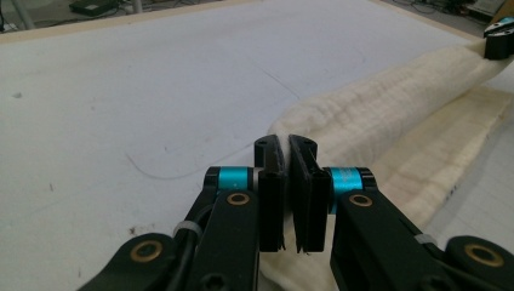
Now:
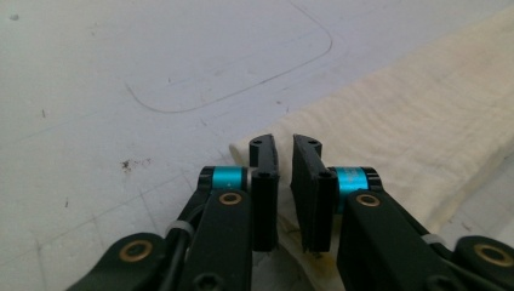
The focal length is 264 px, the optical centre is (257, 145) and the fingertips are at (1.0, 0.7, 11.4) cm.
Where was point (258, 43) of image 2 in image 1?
[241, 109]
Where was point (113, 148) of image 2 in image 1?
[119, 216]
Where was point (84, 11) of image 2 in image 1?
[83, 86]
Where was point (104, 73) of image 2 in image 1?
[106, 145]
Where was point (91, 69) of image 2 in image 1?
[93, 142]
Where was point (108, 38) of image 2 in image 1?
[107, 111]
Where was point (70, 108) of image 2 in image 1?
[77, 180]
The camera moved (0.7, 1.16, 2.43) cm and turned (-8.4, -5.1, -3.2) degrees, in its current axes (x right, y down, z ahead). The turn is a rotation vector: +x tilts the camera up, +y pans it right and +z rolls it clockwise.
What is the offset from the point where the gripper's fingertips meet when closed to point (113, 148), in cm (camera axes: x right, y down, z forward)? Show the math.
Same point in image 1: (119, 216)
Lens distortion: small
With the camera's turn undone = (119, 216) rotated by (8.4, 5.1, 3.2) degrees = (148, 167)
Parallax in x = 148 - 113 = 35 px
Pixels from centre = 148 - 257 = -109 px
Depth = (focal length * move right - pixels from centre * move ahead) / parallax = (264 * 0.7 - (-109) * 2.43) / 35 = (184.8 - (-264.87)) / 35 = 449.67 / 35 = 12.8 cm
Right of the camera = (x - centre x) * depth / focal length = (113 - 257) * 12.8 / 264 = -7.0 cm
Down from the camera = (y - centre y) * depth / focal length = (148 - 145) * 12.8 / 264 = 0.1 cm
Offset = (right, down, depth) - fingertips = (-7.0, 0.1, 12.8) - (1.0, 0.7, 11.4) = (-8.0, -0.6, 1.4) cm
If I closed now, would that point be between the fingertips? no
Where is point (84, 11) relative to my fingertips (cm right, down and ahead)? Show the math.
Same point in image 1: (83, 86)
Lens distortion: small
With the camera's turn undone = (83, 86) rotated by (8.4, 5.1, 3.2) degrees = (112, 39)
Parallax in x = 112 - 84 = 28 px
Pixels from centre = 112 - 257 = -145 px
Depth = (focal length * move right - pixels from centre * move ahead) / parallax = (264 * 0.7 - (-145) * 2.43) / 28 = (184.8 - (-352.35)) / 28 = 537.15 / 28 = 19.2 cm
Right of the camera ~ -12.7 cm
Down from the camera ~ -9.9 cm
Offset = (right, down, depth) - fingertips = (-12.7, -9.9, 19.2) - (1.0, 0.7, 11.4) = (-13.7, -10.6, 7.8) cm
If I closed now, would that point be between the fingertips? no
